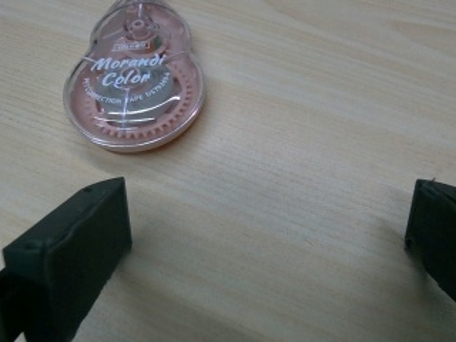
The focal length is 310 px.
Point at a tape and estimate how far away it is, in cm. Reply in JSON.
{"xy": [133, 89], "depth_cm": 10.8}
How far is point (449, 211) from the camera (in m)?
0.07
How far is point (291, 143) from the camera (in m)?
0.12
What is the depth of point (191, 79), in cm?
12.1
